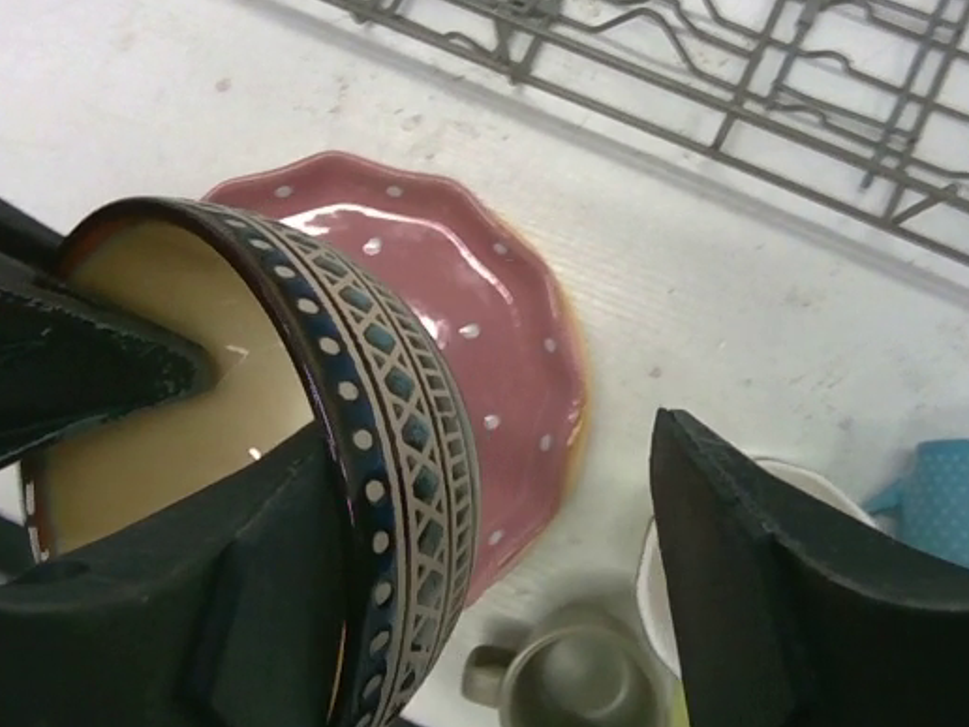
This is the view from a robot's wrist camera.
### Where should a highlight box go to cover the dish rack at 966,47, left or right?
right

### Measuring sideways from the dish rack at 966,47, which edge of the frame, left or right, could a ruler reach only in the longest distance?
left

